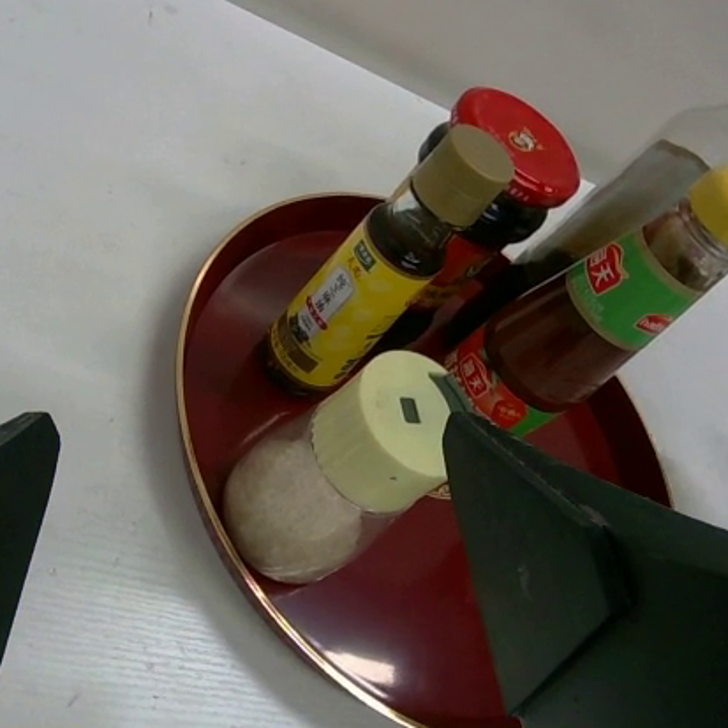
Input: Does the red-capped jar sit on the left-hand side of the gripper in this picture? Yes or no?
Output: No
Input: Current distance from fingertips to the yellow-labelled bottle (cm)?
Output: 14
Input: How far forward must the end effector still travel before its fingertips draw level with the red-capped jar (cm)?
Output: 16
